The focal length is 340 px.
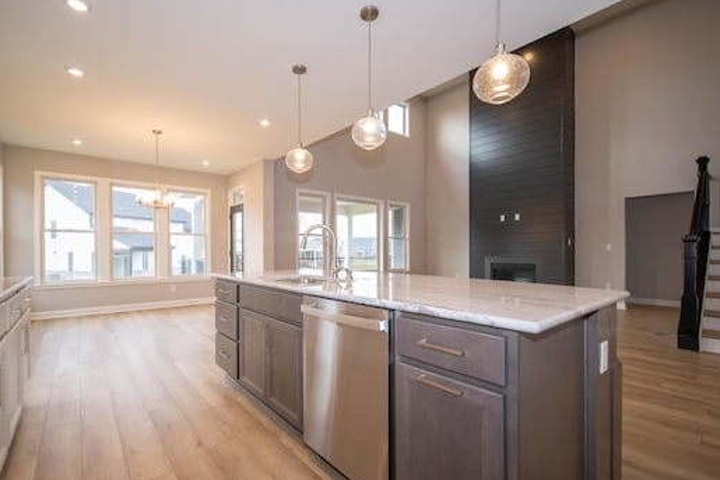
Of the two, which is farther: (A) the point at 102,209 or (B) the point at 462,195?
(B) the point at 462,195

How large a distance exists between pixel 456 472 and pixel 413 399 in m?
0.25

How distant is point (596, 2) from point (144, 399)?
4.15 m

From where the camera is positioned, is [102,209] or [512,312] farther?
[102,209]

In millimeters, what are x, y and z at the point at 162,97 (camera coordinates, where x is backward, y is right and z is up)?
(-3400, -2037, 1468)

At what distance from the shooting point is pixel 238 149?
5225 mm

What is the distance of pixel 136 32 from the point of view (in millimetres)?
2387

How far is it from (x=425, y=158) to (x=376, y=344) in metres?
7.79

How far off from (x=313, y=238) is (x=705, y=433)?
543 centimetres

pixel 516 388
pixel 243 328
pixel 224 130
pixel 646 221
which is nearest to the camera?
pixel 516 388

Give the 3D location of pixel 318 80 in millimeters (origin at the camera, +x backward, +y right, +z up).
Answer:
(-3210, -408, 1514)

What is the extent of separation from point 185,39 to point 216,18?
15.3 inches

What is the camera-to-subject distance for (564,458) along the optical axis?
124 centimetres

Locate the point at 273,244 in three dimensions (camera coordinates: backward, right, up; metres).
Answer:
(-5.79, -1.51, -0.07)

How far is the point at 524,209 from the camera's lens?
6.37 m

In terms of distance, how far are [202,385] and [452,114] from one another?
7669mm

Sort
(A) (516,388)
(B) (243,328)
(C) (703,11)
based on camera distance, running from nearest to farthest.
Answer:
1. (A) (516,388)
2. (B) (243,328)
3. (C) (703,11)

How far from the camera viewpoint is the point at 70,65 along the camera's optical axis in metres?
2.75

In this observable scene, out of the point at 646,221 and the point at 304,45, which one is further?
the point at 646,221

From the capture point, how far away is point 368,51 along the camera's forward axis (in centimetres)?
274

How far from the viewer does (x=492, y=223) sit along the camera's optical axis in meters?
6.84

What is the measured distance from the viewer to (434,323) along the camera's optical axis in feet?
4.00

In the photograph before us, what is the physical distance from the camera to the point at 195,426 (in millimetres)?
2102
